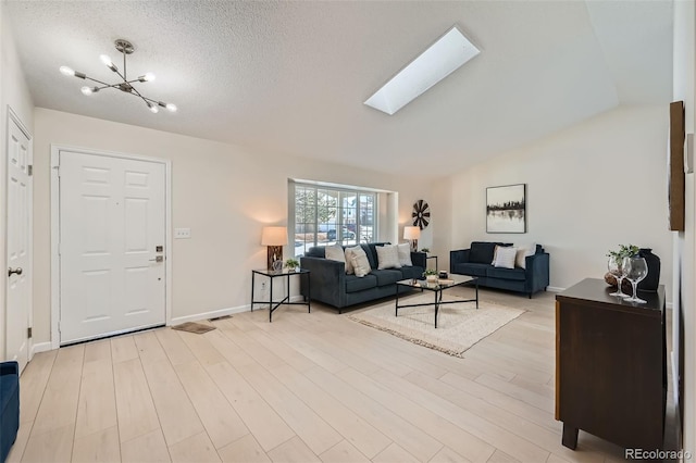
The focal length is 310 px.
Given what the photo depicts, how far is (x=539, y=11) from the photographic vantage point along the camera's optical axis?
2.59m

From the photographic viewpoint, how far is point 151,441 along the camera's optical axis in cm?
171

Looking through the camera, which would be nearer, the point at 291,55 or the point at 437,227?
the point at 291,55

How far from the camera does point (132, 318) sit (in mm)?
3383

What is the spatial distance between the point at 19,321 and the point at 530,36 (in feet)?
16.3

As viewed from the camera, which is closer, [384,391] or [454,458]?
[454,458]

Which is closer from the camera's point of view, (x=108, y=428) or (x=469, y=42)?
(x=108, y=428)

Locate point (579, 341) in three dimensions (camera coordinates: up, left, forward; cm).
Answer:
(-57, -119, 161)

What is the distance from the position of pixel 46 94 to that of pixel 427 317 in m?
4.39

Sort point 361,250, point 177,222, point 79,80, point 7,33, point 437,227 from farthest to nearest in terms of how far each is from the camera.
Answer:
point 437,227
point 361,250
point 177,222
point 79,80
point 7,33

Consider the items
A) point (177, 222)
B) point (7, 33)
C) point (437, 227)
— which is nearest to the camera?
point (7, 33)

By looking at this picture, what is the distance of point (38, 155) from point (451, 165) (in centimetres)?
588

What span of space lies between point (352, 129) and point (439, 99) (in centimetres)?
112

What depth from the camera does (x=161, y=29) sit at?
7.18ft

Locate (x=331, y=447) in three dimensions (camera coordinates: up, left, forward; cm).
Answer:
(-114, 9, 165)

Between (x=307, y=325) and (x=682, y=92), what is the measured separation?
138 inches

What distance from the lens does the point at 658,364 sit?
1.42 metres

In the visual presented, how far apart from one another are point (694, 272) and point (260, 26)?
8.80ft

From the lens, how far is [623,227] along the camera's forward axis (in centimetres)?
465

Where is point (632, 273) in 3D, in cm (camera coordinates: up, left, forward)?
(-22, -146, 160)

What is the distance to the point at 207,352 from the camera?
286 centimetres

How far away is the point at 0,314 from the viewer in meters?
2.08

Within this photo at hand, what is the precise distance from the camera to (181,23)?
217 cm
